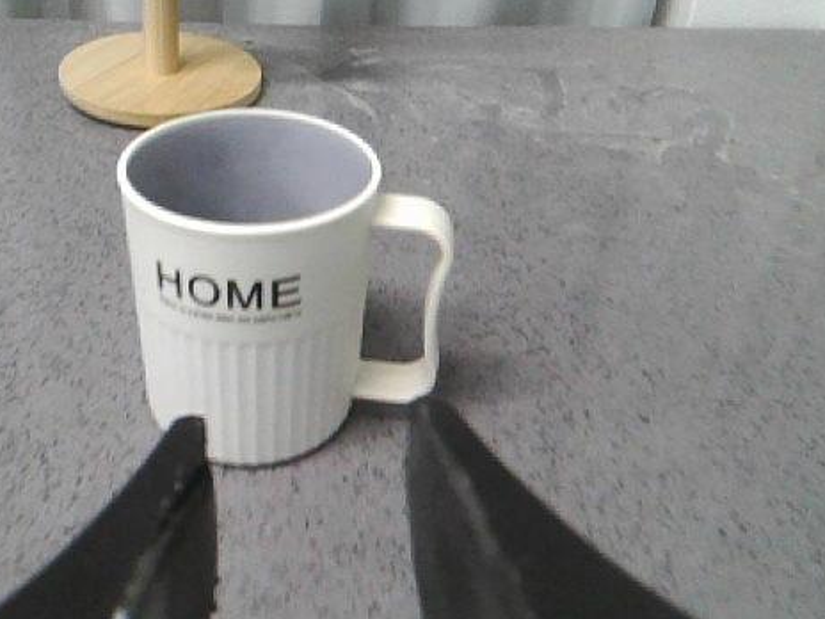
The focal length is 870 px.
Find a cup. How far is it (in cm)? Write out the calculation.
Pixel: (251, 207)
Endpoints: (272, 111), (317, 446)
Size in the image = sqrt((317 - 272)^2 + (446 - 111)^2) = 338 px
Real size ≈ 11.8 cm
Depth = focal length * real size / size in the image = 870 * 11.8 / 338 = 30.4 cm
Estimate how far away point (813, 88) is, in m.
0.595
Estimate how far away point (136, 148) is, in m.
0.285
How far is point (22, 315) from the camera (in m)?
0.365
